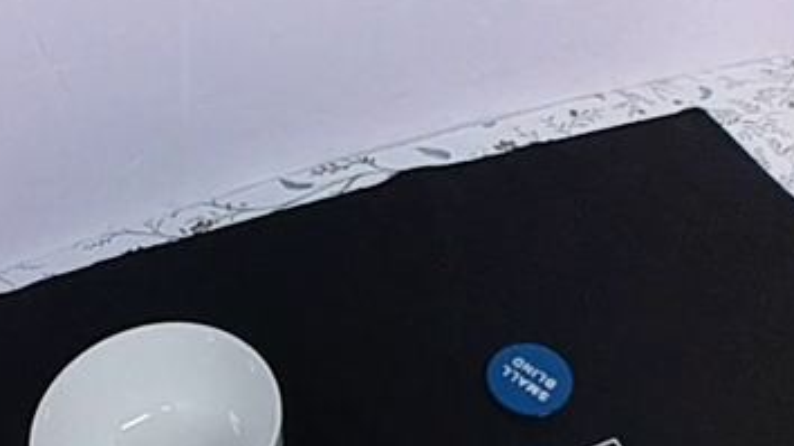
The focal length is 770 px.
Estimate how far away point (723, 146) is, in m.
0.54
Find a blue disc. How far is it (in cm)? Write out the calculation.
Location: (530, 377)
Edge pixels: (495, 357), (564, 403)
Size in pixels = sqrt((564 - 495)^2 + (403 - 357)^2) = 83 px
Physical size: about 4.7 cm
Distance from the camera = focal length * physical size / size in pixels = 770 * 4.7 / 83 = 43.6 cm
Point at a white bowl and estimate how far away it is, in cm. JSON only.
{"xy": [155, 438], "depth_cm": 38.2}
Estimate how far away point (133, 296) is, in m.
0.48
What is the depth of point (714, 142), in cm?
54.6
